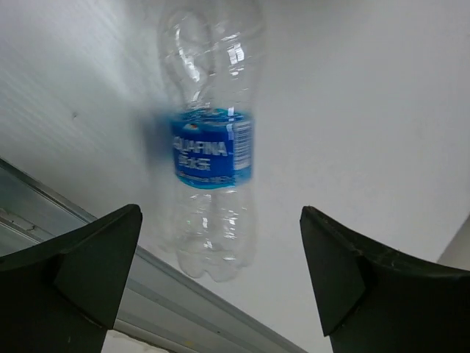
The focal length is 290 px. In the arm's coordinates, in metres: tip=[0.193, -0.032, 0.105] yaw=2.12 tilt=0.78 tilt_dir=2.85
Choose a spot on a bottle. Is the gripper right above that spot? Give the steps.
Bottle: pixel (211, 38)
Spot straight below the gripper: (150, 162)
Error right in the picture ≈ 0.054 m
Error up in the picture ≈ 0.086 m
Picture right, in the arm's axes = (cos(yaw), sin(yaw)) = (cos(2.12), sin(2.12)) = (-0.522, 0.853)
Picture up, in the arm's axes = (-sin(yaw), cos(yaw)) = (-0.853, -0.522)
Move = error right × picture right + error up × picture up = 0.054 × (-0.522, 0.853) + 0.086 × (-0.853, -0.522) = (-0.102, 0.001) m
Target = tip + move = (0.193, -0.032) + (-0.102, 0.001) = (0.091, -0.031) m
Length of the move = √((-0.102)² + 0.001²) = 0.102 m
Lined up (within 0.02 m)? 0.102 ≥ 0.02, so no
